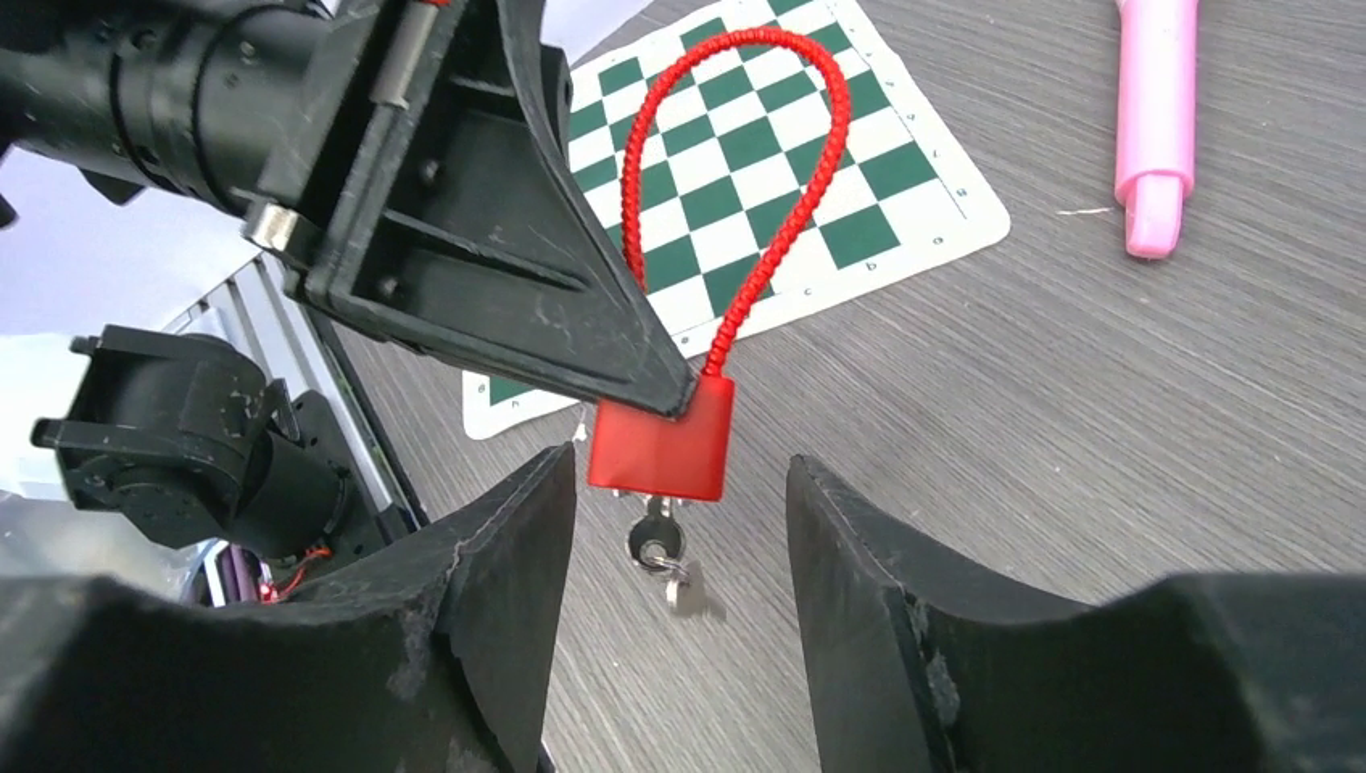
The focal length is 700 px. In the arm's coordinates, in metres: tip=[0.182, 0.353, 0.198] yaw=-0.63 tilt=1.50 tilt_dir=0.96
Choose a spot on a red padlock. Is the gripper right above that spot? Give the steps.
Red padlock: at (661, 438)
Spot straight below the gripper: (699, 500)
Error right in the image ≈ -0.006 m
Error up in the image ≈ 0.014 m
Image right, in the arm's axes = (cos(yaw), sin(yaw)) = (cos(-0.63), sin(-0.63)) = (0.808, -0.589)
Image up, in the arm's axes = (-sin(yaw), cos(yaw)) = (0.589, 0.808)
Move = error right × image right + error up × image up = -0.006 × (0.808, -0.589) + 0.014 × (0.589, 0.808) = (0.003, 0.015) m
Goal = tip + move = (0.182, 0.353) + (0.003, 0.015) = (0.185, 0.368) m
Length of the move = √(0.003² + 0.015²) = 0.015 m
Lined up (within 0.02 m)? 0.015 < 0.02, so yes
